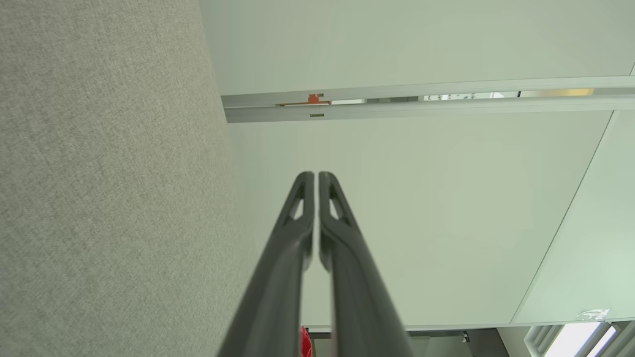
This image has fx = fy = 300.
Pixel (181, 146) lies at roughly 282 mm from the camera.
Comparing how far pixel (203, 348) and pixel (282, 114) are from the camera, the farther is pixel (282, 114).
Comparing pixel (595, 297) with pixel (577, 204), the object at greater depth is pixel (595, 297).
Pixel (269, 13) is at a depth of 620 mm.
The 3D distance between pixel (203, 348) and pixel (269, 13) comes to 615 mm.
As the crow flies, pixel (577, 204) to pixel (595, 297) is 513 mm.
